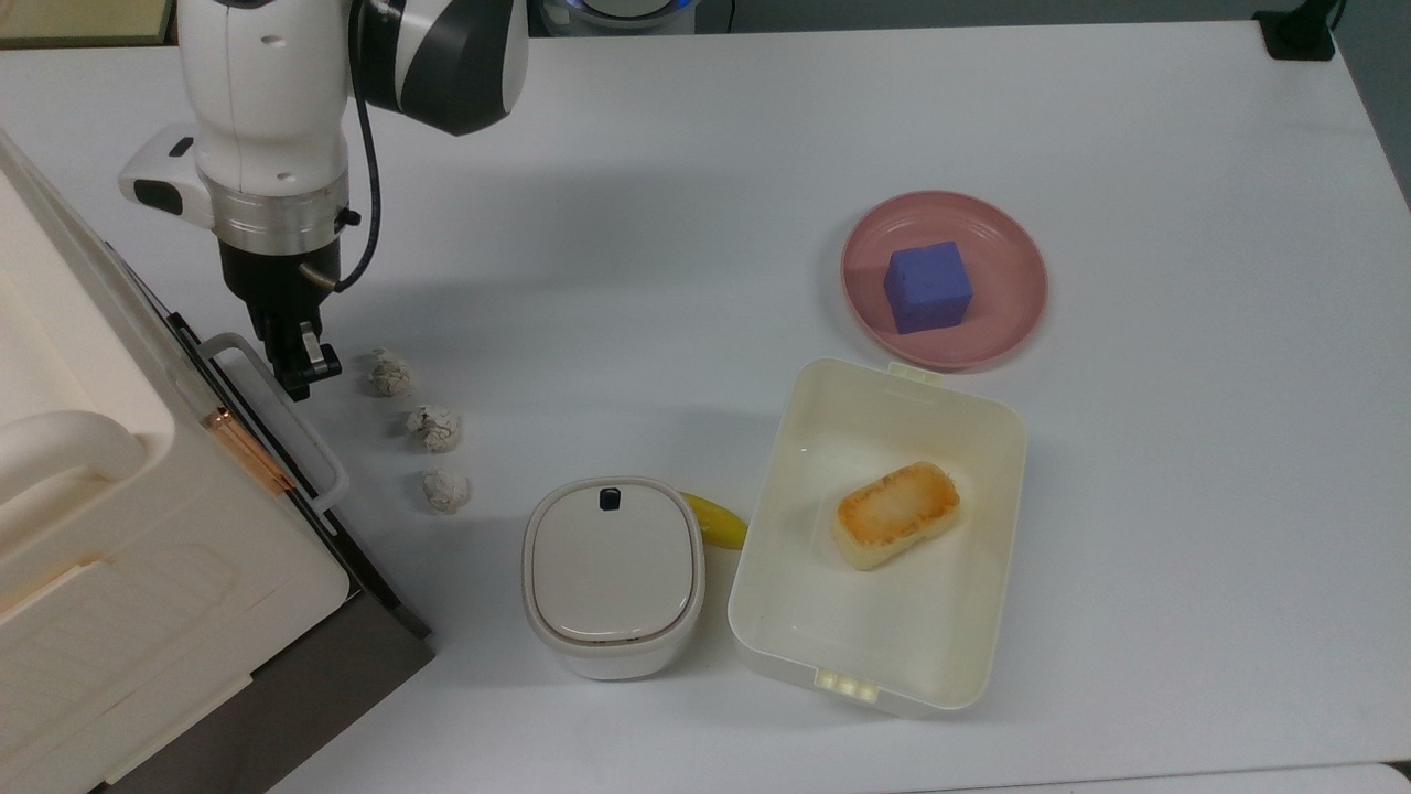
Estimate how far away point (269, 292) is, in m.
0.64
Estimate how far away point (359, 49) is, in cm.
58.6
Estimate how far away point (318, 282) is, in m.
0.65
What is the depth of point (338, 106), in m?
0.56
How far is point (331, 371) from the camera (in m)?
0.68
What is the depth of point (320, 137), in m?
0.56
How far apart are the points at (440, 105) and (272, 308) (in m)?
0.18
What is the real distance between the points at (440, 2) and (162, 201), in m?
0.21
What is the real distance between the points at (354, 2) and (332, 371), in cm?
24.5
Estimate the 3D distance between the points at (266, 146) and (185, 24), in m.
0.07
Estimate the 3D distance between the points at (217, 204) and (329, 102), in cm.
9.9
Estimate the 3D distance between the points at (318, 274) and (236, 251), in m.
0.05
